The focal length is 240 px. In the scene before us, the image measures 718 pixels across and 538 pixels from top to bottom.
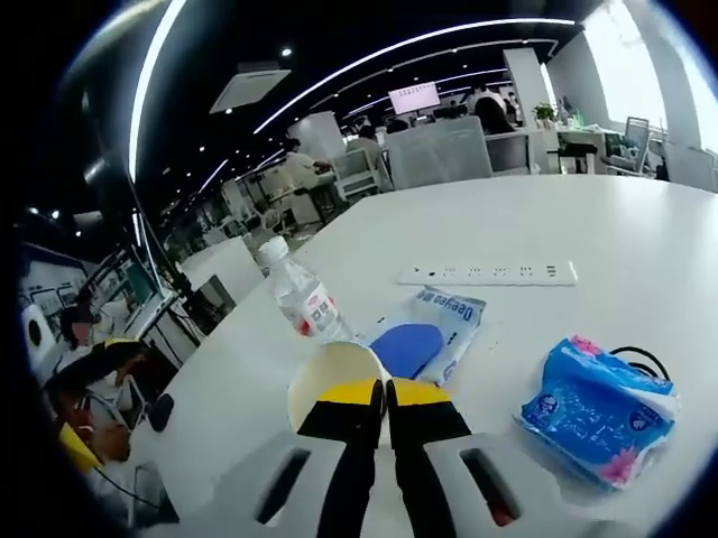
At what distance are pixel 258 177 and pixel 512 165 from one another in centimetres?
537.6

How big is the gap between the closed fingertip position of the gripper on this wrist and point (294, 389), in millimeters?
73

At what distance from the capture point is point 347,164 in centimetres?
259.1

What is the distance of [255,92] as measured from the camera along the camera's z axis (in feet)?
7.923

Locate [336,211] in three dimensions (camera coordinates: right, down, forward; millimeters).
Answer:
(-703, -1047, 3856)

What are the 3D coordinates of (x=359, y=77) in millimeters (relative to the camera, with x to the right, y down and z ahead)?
(-405, -4362, 3918)

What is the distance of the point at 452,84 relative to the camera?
397.8cm

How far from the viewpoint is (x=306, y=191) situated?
3.693 meters

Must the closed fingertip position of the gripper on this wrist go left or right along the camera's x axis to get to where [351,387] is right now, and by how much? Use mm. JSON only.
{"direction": "left", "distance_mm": 23}

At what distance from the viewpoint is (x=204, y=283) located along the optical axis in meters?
1.600

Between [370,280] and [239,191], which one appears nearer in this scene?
[370,280]

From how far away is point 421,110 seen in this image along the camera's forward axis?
2.753 metres

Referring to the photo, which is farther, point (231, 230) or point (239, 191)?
point (239, 191)

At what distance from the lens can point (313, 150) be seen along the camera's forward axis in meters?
4.844

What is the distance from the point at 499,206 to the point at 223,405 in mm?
759

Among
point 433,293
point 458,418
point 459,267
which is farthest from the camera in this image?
point 459,267

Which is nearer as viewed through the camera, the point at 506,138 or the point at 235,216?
the point at 506,138

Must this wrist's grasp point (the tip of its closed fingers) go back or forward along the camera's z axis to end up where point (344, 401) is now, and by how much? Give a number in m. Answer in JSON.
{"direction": "back", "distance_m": 0.041}

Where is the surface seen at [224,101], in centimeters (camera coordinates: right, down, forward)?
(-218.7, -246.2, 215.3)

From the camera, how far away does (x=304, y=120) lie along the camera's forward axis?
4.634 meters

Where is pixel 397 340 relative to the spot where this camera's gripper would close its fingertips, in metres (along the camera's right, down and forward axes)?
(0.014, 0.029, 0.160)

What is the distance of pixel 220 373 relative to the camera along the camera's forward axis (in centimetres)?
36.2

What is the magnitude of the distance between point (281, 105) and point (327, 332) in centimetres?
548.1

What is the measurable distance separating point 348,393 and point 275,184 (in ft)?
18.857

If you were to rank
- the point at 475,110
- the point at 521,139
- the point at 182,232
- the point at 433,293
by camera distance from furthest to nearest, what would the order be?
1. the point at 182,232
2. the point at 475,110
3. the point at 521,139
4. the point at 433,293

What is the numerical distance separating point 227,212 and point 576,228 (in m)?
6.352

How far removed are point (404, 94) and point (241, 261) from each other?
111.14 inches
